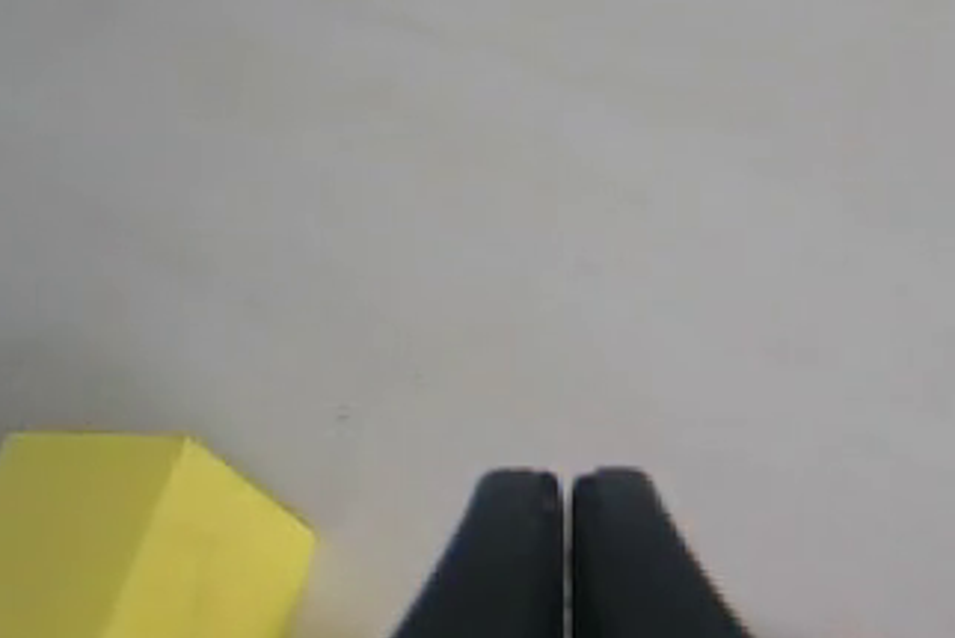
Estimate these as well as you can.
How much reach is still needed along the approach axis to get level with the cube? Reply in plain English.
18 cm or so.
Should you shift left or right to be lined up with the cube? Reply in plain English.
Hmm, left.
